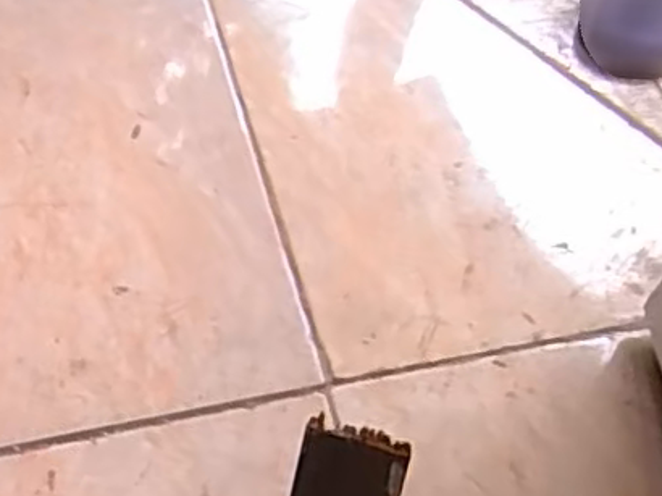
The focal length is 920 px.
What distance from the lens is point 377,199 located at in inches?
24.51

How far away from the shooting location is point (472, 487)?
20.52 inches

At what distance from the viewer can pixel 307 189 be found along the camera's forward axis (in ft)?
2.031

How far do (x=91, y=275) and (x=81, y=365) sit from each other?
59 millimetres

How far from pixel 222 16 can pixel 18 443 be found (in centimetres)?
36.3

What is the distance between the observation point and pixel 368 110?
67.2 cm

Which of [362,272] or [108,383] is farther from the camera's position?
[362,272]

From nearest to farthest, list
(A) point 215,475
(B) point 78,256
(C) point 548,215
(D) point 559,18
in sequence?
(A) point 215,475, (B) point 78,256, (C) point 548,215, (D) point 559,18

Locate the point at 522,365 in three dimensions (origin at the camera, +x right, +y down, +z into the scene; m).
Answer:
(0.111, 0.067, 0.570)

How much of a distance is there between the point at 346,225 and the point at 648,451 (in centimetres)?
21.6

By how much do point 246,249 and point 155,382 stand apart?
0.104m

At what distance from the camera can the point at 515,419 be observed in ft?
1.803

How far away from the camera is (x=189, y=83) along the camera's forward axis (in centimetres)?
66.0

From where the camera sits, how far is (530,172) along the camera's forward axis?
65.4 centimetres

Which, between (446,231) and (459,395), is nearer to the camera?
(459,395)

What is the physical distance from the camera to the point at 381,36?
2.355 ft

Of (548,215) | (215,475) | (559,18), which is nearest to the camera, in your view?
(215,475)

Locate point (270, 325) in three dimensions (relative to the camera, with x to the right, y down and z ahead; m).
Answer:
(-0.037, 0.044, 0.554)

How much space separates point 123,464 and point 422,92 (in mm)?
343

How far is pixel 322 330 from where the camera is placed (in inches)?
21.99

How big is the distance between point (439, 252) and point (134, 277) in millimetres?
194

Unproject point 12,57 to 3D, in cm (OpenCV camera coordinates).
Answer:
(-23.4, -13.9, 64.9)
